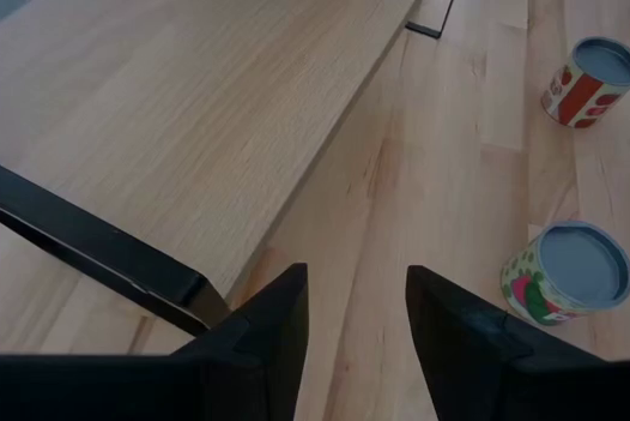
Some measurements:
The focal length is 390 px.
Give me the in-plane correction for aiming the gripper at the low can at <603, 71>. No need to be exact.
right by 240 mm / up by 63 mm
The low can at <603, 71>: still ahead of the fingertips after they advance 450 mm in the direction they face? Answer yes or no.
no
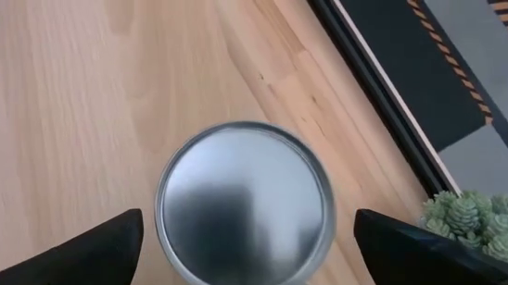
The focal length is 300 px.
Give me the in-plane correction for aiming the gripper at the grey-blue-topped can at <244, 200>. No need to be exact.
left by 3 mm / up by 3 mm
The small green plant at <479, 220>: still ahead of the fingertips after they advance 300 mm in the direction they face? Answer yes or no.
no
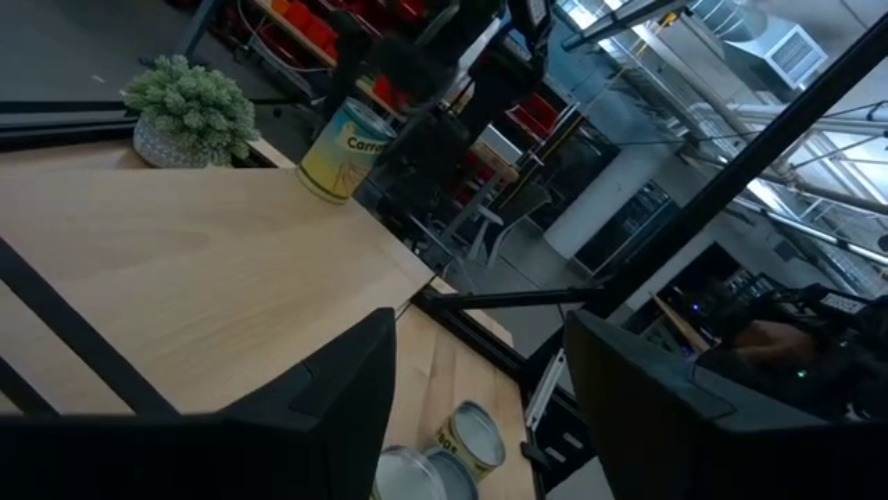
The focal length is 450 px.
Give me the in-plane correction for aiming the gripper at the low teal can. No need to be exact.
left by 104 mm / up by 12 mm
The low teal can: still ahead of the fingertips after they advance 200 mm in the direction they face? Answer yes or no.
yes
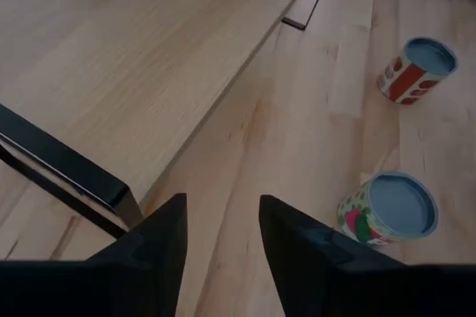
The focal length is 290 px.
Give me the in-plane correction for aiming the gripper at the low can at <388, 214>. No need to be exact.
right by 158 mm / down by 78 mm
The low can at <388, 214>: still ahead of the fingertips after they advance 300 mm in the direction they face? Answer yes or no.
no
